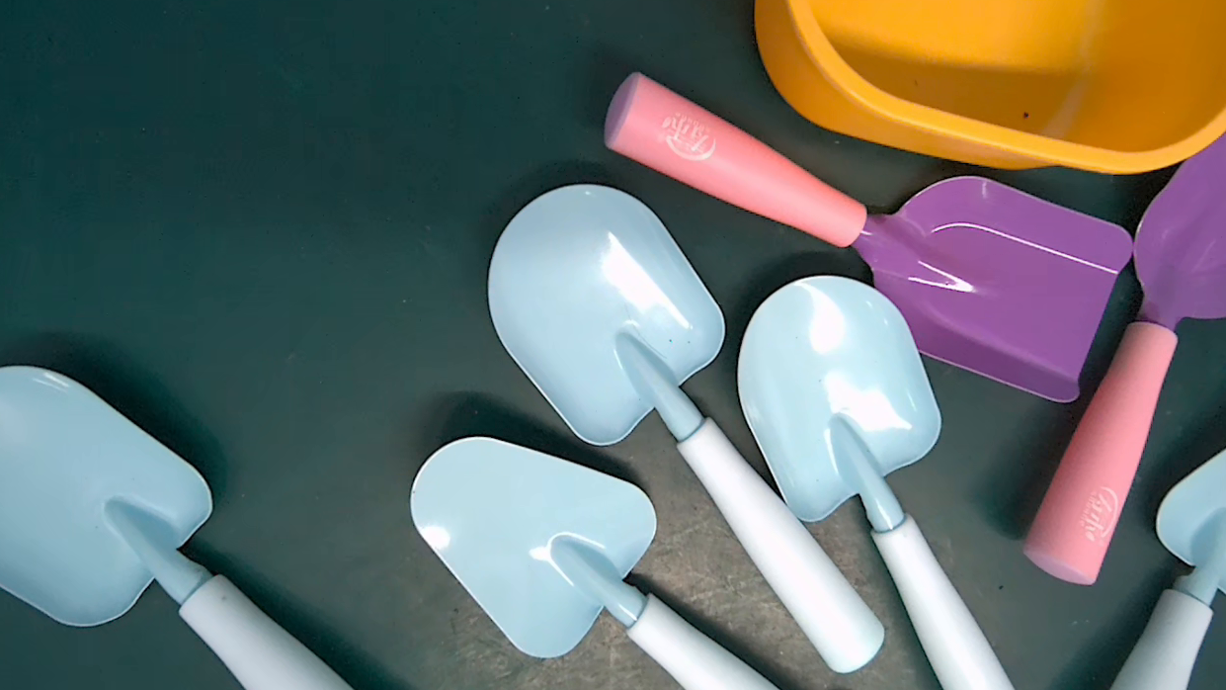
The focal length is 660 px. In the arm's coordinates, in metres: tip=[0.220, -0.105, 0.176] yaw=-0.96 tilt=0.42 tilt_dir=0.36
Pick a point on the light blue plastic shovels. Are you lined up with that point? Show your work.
Light blue plastic shovels: at (604, 310)
Where the gripper would land: (583, 423)
Offset right in the image ≈ 0.008 m
Offset up in the image ≈ 0.039 m
Image right, in the arm's axes = (cos(yaw), sin(yaw)) = (cos(-0.96), sin(-0.96)) = (0.574, -0.819)
Image up, in the arm's axes = (-sin(yaw), cos(yaw)) = (0.819, 0.574)
Move = offset right * image right + offset up * image up = 0.008 * (0.574, -0.819) + 0.039 * (0.819, 0.574) = (0.037, 0.016) m
Goal = tip + move = (0.220, -0.105) + (0.037, 0.016) = (0.257, -0.089) m
Distance to move = sqrt(0.037^2 + 0.016^2) = 0.040 m
Lined up (within 0.02 m)? 0.040 >= 0.02, so no
